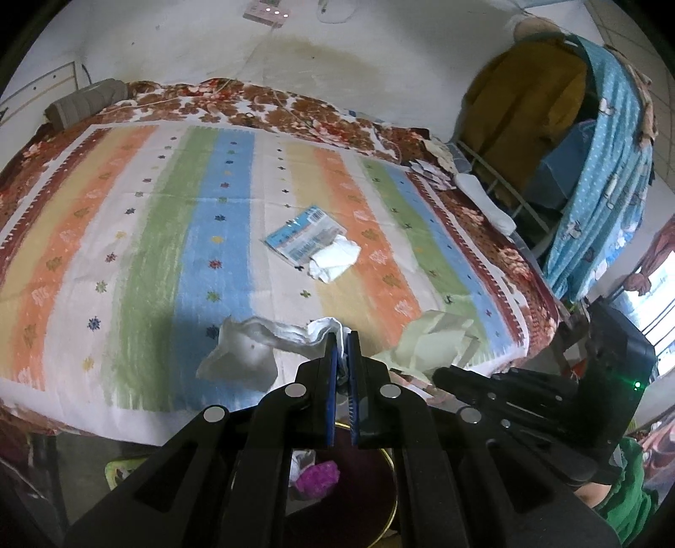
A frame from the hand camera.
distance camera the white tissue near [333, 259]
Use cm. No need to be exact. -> 48
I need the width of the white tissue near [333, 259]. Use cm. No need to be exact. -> 6
